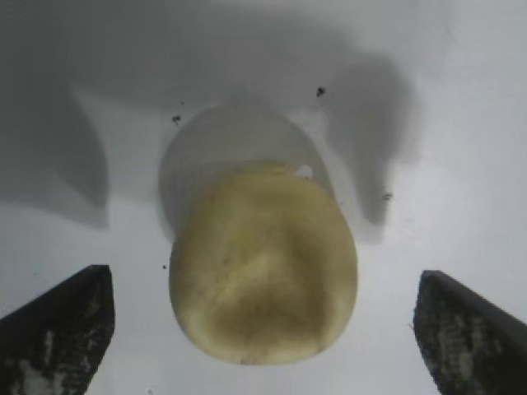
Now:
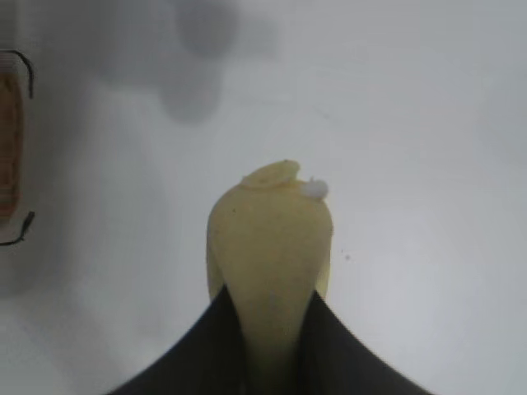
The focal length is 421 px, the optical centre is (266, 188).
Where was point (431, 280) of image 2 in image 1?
out of view
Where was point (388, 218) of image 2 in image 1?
[446, 63]
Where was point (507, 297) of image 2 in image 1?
out of view
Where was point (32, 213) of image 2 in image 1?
out of view
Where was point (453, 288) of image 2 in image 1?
out of view
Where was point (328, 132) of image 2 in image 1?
out of view
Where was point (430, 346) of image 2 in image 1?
out of view
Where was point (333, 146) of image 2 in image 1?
out of view
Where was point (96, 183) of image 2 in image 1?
out of view
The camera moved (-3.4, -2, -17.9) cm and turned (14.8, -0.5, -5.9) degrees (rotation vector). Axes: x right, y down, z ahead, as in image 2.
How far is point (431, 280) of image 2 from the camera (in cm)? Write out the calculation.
Match in image 1: out of view, so can't triangulate
Depth ≈ 30.7 cm
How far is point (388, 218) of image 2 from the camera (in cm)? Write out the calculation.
Match in image 1: (446, 63)
Lens distortion: small
With the camera's turn undone = (446, 63) rotated by (-14.8, 0.5, 5.9) degrees = (450, 193)
Disparity in x = 450 - 388 = 62 px
Pixels from centre = 450 - 266 = 184 px
Depth = (focal length × move right - pixels from centre × move ahead) / disparity = (421 × (-3.4) - 184 × (-17.9)) / 62 = (-1431.4 - (-3293.6)) / 62 = 1862.2 / 62 = 30.0 cm
